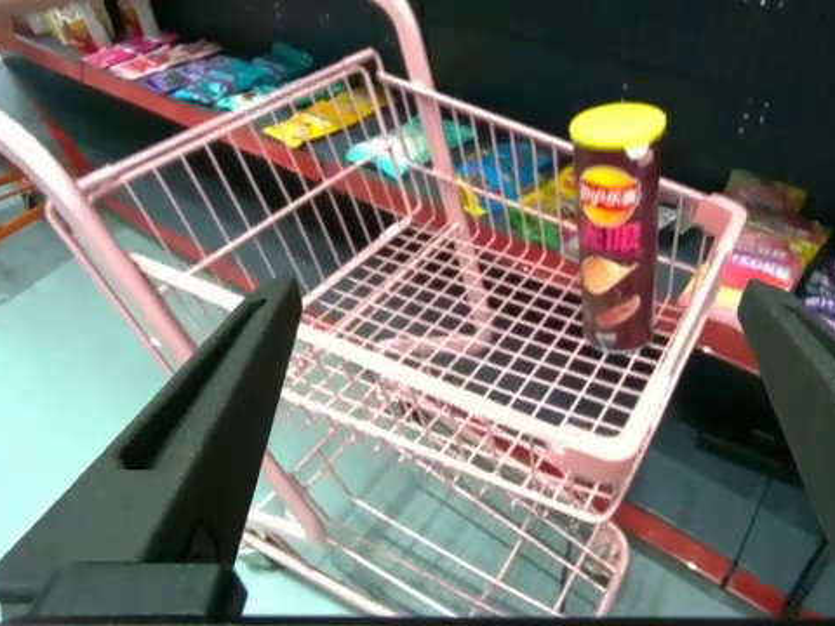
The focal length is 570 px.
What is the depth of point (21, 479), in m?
1.116
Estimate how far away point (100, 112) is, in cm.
189.8
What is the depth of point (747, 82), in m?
0.794
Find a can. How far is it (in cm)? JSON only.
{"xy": [618, 129], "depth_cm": 41.3}
